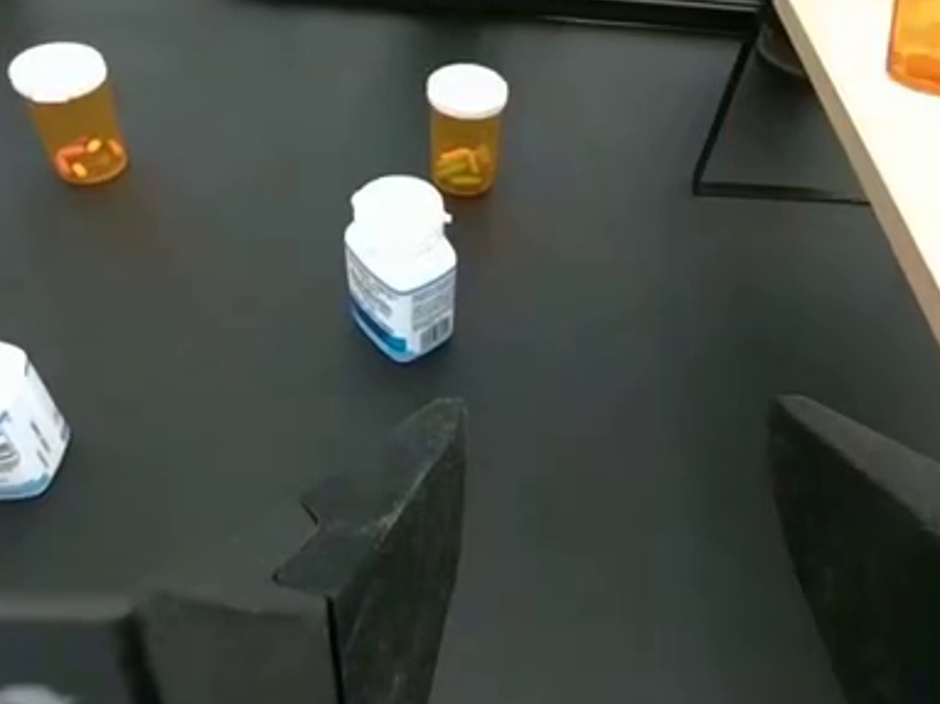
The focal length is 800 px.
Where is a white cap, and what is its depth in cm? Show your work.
Location: (468, 89)
Edge pixels: (426, 92), (508, 92)
Size in the image = 508 − 426 = 82 px
Real size ≈ 4.5 cm
Distance from the camera = focal length × real size / size in the image = 800 × 4.5 / 82 = 43.9 cm
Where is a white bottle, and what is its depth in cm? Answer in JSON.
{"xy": [397, 247], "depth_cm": 35.2}
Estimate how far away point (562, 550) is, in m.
0.342
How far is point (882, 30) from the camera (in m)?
0.382
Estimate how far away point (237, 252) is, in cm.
43.2
